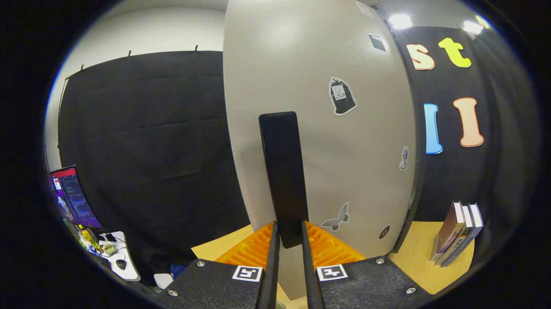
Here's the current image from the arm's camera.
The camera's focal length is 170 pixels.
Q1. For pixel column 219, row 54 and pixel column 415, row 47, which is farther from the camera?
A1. pixel column 219, row 54

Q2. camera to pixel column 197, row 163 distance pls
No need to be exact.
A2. It's about 39 in away.

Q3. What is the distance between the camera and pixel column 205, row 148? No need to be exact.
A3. Roughly 40 in from the viewpoint.

